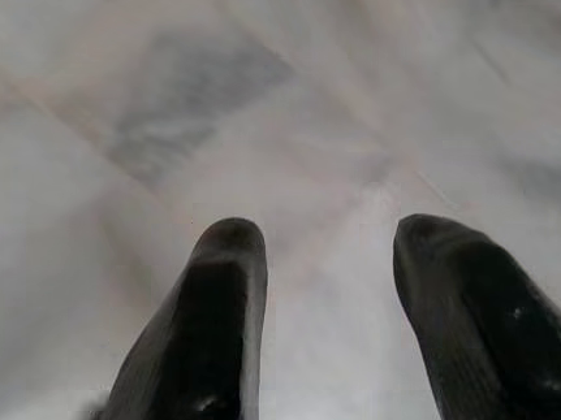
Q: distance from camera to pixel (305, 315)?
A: About 64.5 centimeters.
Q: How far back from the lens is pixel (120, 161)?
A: About 66.1 centimeters.
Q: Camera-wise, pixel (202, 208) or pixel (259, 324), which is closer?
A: Pixel (259, 324).
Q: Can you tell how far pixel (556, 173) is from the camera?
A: About 75.5 centimeters.
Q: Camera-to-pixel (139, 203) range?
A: About 65.1 centimeters.
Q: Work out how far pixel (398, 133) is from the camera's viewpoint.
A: About 71.5 centimeters.
